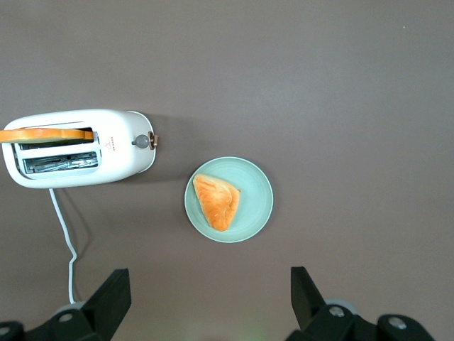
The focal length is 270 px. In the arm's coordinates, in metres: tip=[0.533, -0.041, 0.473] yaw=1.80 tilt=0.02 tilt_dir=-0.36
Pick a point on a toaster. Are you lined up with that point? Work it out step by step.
Toaster: at (120, 150)
Spot straight below the gripper: (229, 164)
Gap right in the picture: about -0.178 m
Gap up in the picture: about 0.046 m
Picture right, in the arm's axes = (cos(yaw), sin(yaw)) = (cos(1.80), sin(1.80)) = (-0.227, 0.974)
Picture up, in the arm's axes = (-sin(yaw), cos(yaw)) = (-0.974, -0.227)
Move = gap right * picture right + gap up * picture up = -0.178 * (-0.227, 0.974) + 0.046 * (-0.974, -0.227) = (-0.004, -0.184) m
Target = tip + move = (0.533, -0.041) + (-0.004, -0.184) = (0.529, -0.225) m
Length of the move = sqrt((-0.004)^2 + (-0.184)^2) = 0.184 m
Lined up (within 0.02 m)? 0.184 >= 0.02, so no
